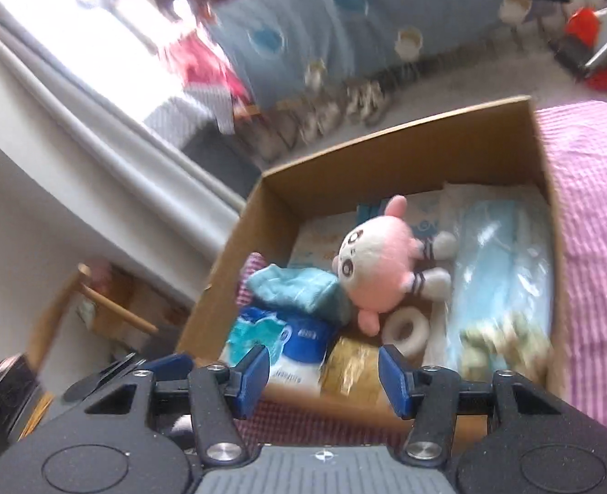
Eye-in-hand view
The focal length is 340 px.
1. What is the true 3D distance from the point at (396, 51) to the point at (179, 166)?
115.6 cm.
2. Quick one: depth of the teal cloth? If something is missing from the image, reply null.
37.0 cm.
